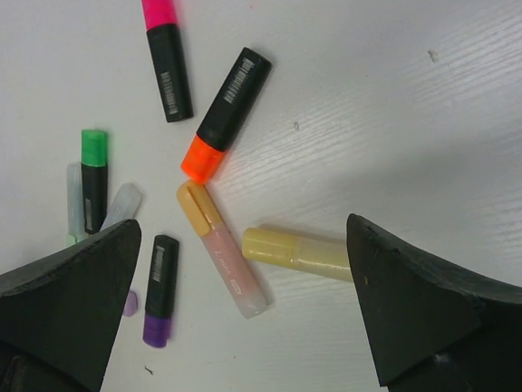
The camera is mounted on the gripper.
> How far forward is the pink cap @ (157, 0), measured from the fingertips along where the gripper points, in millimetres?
Roughly 198 mm.
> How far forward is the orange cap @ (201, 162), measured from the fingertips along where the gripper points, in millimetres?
Roughly 104 mm.
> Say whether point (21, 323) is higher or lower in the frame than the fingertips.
Point (21, 323) is lower in the frame.
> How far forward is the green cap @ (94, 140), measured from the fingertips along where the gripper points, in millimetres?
Roughly 160 mm.
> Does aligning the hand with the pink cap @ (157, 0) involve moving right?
no
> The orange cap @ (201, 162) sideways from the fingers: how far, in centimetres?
My estimate is 3.5 cm left.
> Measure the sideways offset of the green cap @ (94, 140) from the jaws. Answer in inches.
It's 5.6 in left.
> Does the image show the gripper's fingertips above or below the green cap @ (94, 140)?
The gripper's fingertips appear below the green cap @ (94, 140) in the image.
